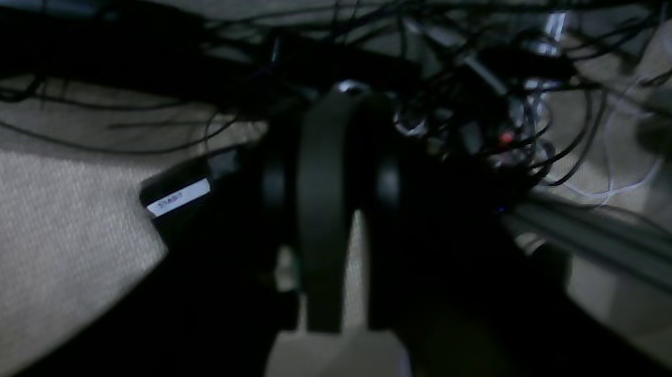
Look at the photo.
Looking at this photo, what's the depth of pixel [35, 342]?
Estimated at 65.1 cm.
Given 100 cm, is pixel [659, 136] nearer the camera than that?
Yes
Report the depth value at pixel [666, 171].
The camera is 83.2 cm from pixel [666, 171].
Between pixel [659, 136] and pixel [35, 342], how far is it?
Somewhere around 88.7 cm.
